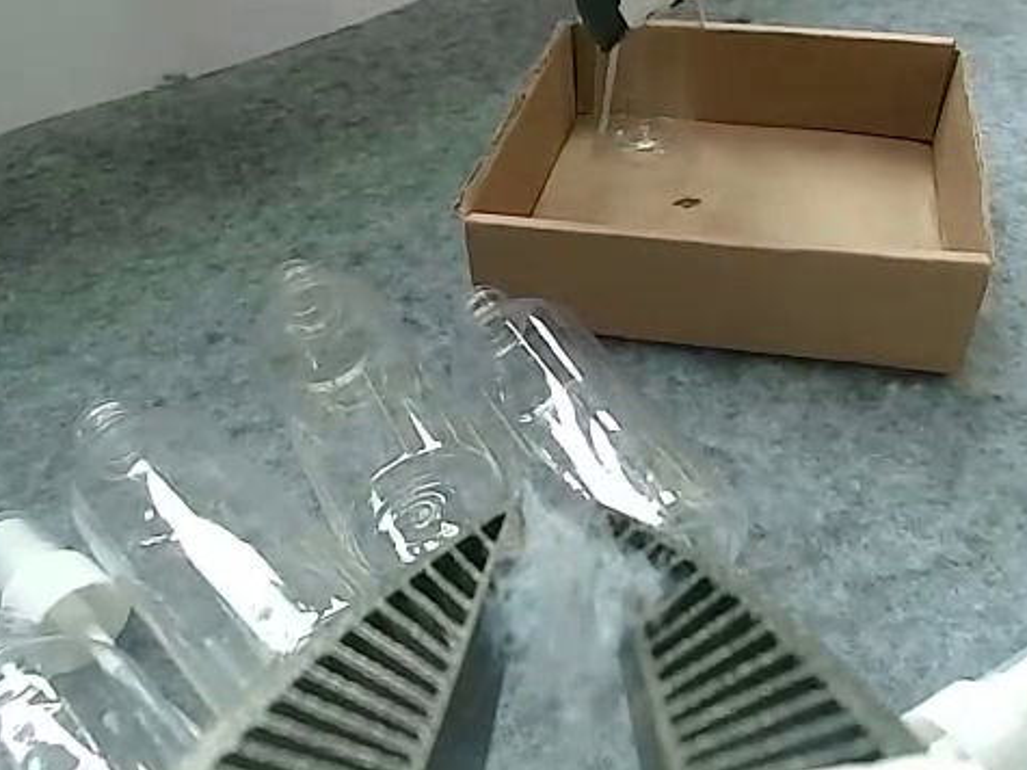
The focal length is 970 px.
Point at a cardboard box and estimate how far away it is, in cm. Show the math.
Location: (729, 303)
Edges: (488, 155), (987, 210)
Size in the image = √((987 − 488)² + (210 − 155)²) = 502 px
True size ≈ 15.8 cm
Depth = focal length × true size ÷ size in the image = 970 × 15.8 ÷ 502 = 30.5 cm
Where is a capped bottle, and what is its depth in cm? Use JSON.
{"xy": [632, 124], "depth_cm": 41.0}
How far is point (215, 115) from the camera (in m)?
0.427
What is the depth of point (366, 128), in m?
0.417
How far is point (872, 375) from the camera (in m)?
0.296
